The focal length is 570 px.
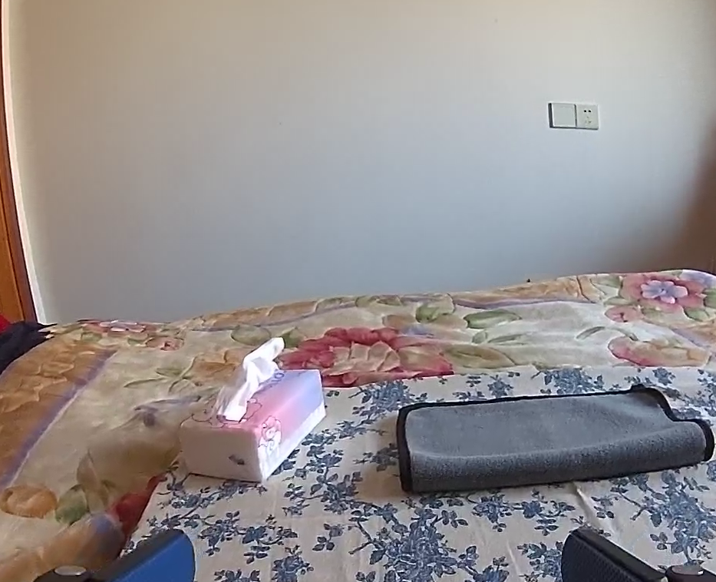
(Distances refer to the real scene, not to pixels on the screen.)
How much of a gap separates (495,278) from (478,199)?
9.54 inches

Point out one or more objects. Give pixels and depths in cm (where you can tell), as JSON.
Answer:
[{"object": "flowered bedspread", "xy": [530, 332], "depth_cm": 84.5}, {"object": "grey towel", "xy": [553, 439]}, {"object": "blue-flowered cloth", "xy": [438, 547], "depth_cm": 34.4}]

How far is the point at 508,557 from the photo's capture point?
1.066 ft

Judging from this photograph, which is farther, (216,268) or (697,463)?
(216,268)

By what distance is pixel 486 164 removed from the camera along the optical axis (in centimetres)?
160.9

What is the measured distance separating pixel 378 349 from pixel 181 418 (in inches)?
12.24

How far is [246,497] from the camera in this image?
16.87 inches

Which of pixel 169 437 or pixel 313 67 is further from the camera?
pixel 313 67

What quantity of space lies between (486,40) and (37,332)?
4.505 ft

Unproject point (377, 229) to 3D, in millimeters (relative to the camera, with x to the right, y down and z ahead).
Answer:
(57, -180, 1661)

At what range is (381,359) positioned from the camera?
30.80 inches

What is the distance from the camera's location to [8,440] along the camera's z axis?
0.553 m

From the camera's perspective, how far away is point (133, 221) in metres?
1.663

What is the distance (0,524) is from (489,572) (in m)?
0.434

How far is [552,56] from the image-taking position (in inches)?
60.24

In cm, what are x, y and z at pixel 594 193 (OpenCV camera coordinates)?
(70.1, -31.8, 161.1)

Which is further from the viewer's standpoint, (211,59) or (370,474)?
(211,59)

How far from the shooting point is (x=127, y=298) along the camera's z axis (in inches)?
67.69
